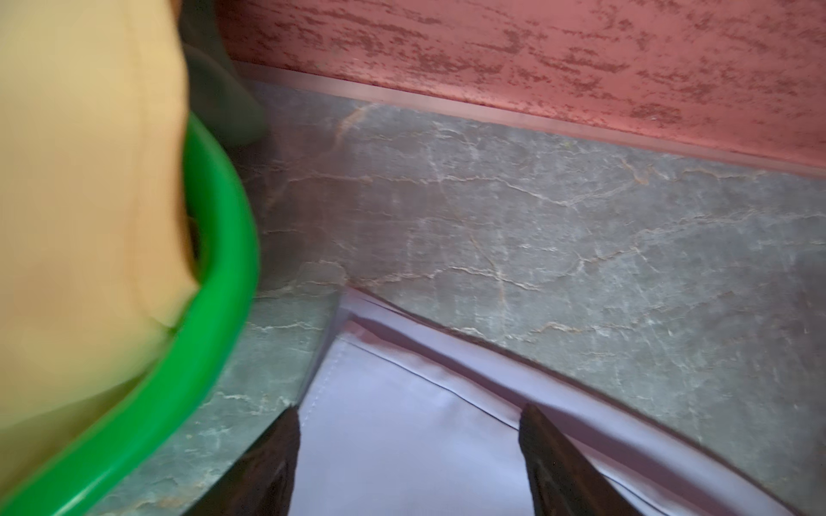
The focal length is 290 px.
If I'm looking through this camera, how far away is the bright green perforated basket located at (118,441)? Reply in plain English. Around 3 in.
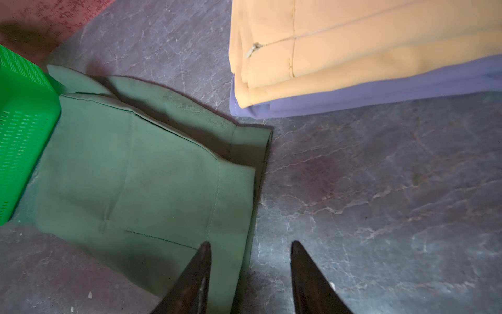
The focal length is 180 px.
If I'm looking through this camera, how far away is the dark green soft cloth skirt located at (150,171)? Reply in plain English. Around 9 in.
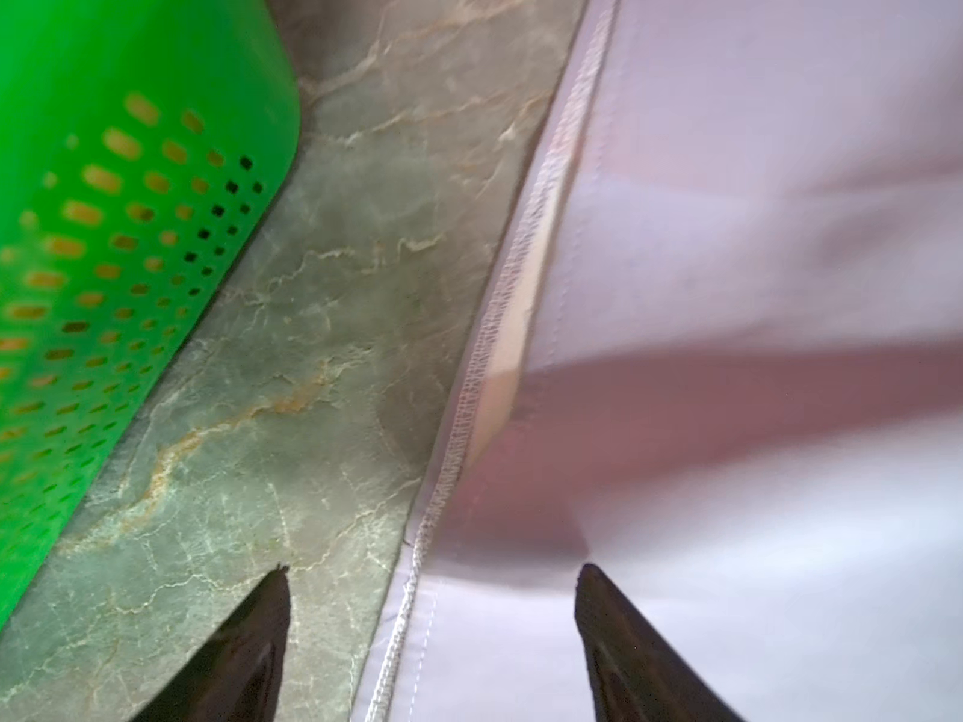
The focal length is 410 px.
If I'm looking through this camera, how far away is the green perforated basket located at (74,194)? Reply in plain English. Around 3 in.
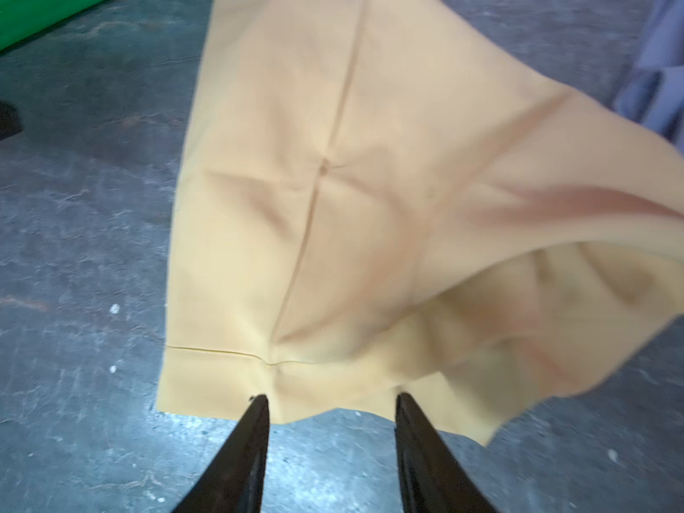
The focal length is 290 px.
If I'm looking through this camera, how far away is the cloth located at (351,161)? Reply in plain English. Around 8 in.
